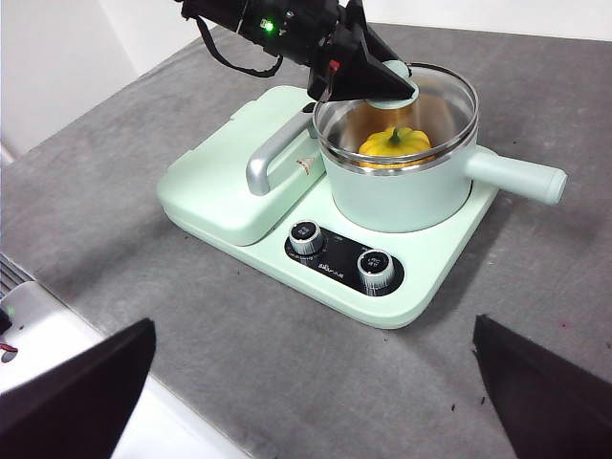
distance from fingertips to the yellow-orange pumpkin at x=394, y=144, in millimeters?
Answer: 354
Which one are the fingertips closer to: the steamer at x=402, y=197 or the lid at x=436, y=95?
Answer: steamer
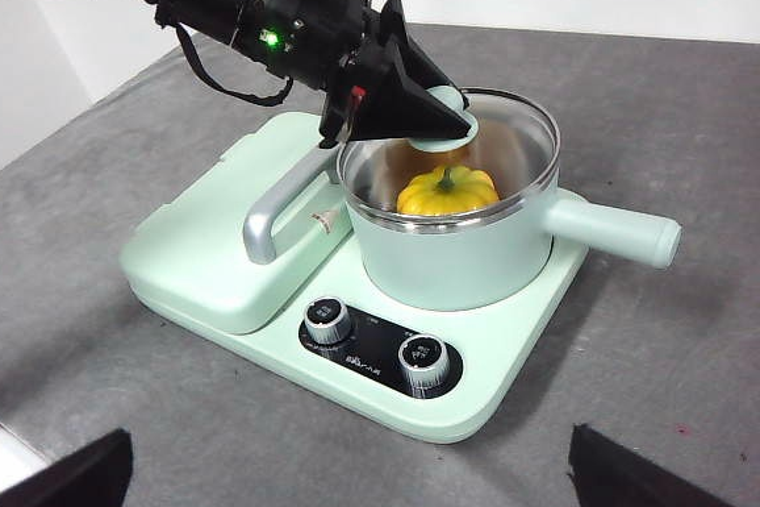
distance from fingertips to the pumpkin at x=445, y=191, in millimeters?
Answer: 352
